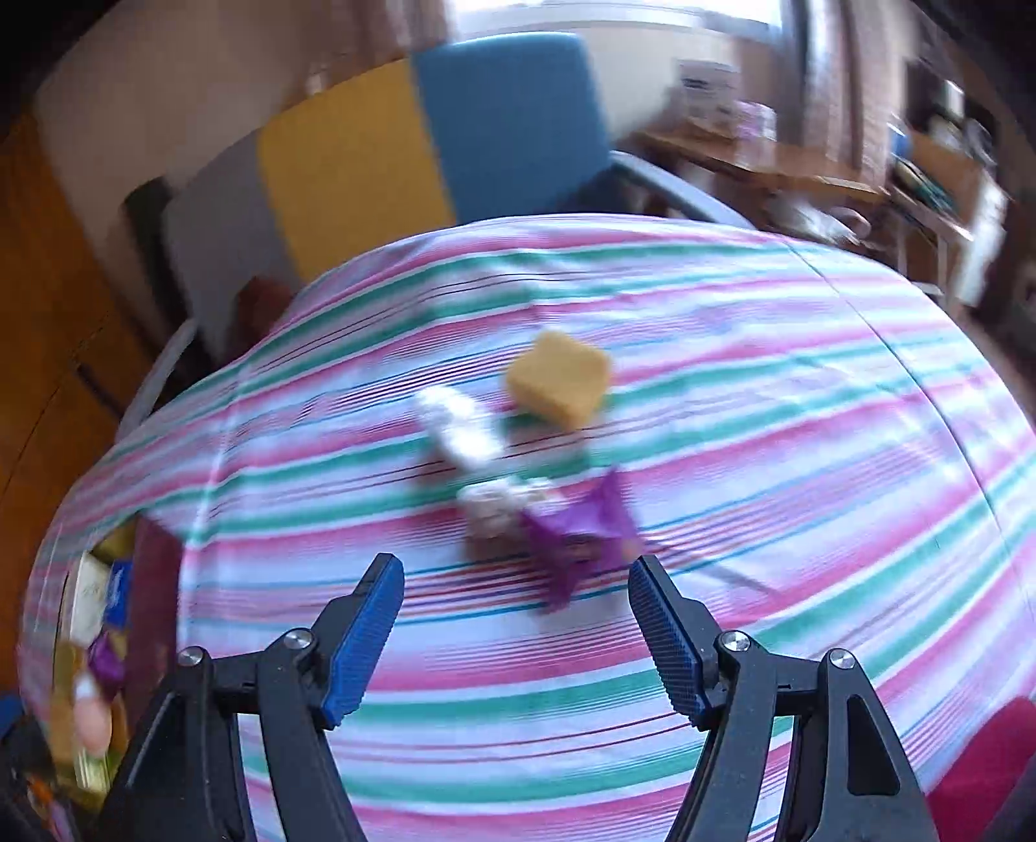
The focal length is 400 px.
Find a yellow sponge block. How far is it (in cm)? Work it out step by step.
Position in the image: (559, 378)
Edges: (518, 357), (602, 399)
Apparent size = sqrt((602 - 518)**2 + (399 - 357)**2) = 94 px
Actual size ~ 6.3 cm
Depth = focal length * actual size / apparent size = 400 * 6.3 / 94 = 26.8 cm
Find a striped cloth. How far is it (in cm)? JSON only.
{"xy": [825, 460], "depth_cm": 20.7}
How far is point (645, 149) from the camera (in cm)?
84.4
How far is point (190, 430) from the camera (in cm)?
37.5
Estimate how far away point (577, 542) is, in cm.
18.1
